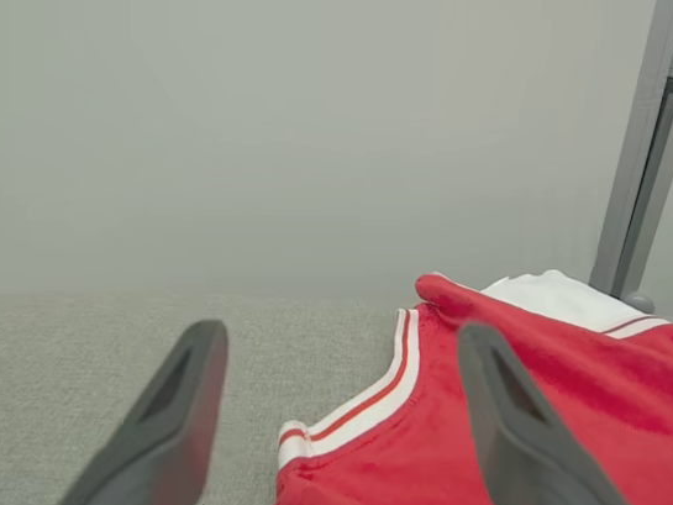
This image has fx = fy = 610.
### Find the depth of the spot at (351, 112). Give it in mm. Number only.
650

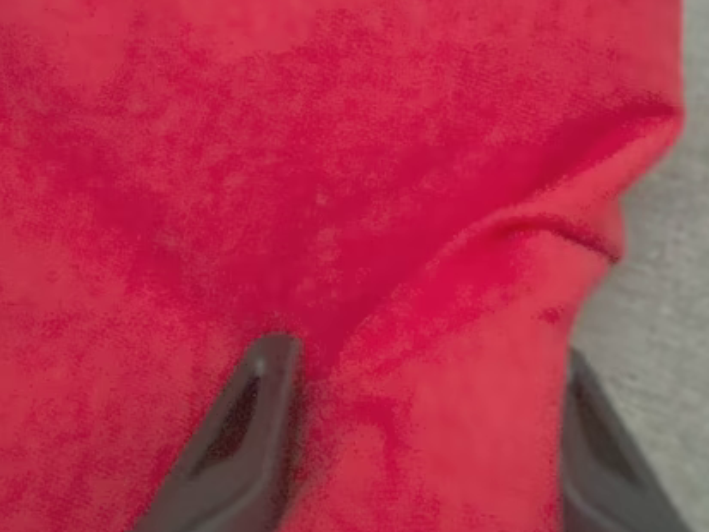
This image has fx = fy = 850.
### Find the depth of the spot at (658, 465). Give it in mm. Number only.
91

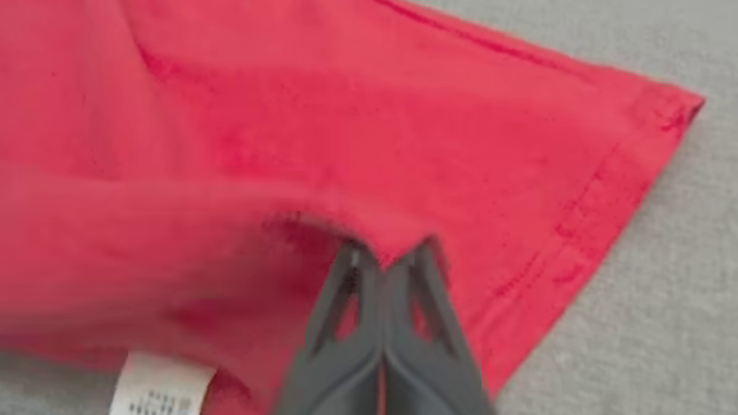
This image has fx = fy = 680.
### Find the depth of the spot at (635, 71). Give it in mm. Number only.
276

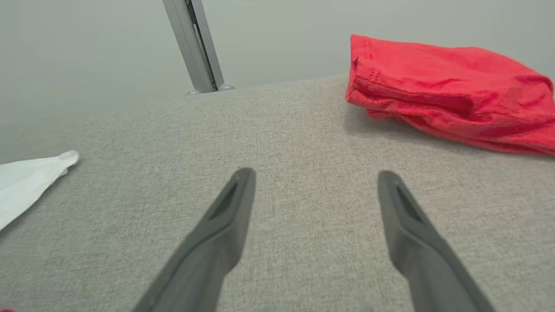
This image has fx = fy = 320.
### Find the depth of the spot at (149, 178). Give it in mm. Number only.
242

